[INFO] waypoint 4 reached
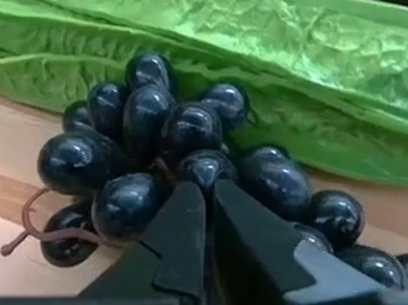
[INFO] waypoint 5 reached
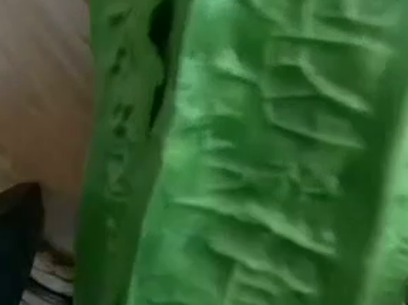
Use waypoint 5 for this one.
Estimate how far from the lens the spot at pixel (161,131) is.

68 mm.

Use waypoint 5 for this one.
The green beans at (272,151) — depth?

68 mm.

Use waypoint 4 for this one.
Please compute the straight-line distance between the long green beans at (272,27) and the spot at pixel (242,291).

95 mm.

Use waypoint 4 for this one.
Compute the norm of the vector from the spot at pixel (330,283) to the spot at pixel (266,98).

95 mm.

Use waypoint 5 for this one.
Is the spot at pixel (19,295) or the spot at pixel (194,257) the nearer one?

The spot at pixel (194,257).

